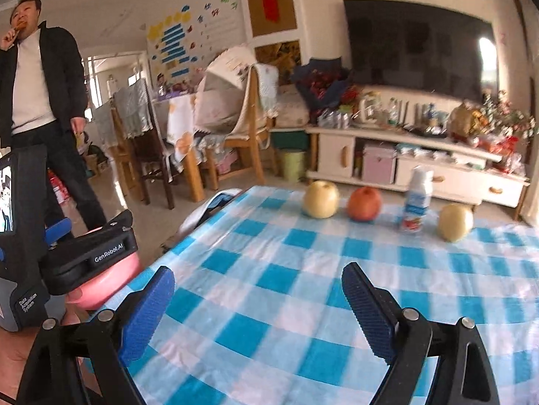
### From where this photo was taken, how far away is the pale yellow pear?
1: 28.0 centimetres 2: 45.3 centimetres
2

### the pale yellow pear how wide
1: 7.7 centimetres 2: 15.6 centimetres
1

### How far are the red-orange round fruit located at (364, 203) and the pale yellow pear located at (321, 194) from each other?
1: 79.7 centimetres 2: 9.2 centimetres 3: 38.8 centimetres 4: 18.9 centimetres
2

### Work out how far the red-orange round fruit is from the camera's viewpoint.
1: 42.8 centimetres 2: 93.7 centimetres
1

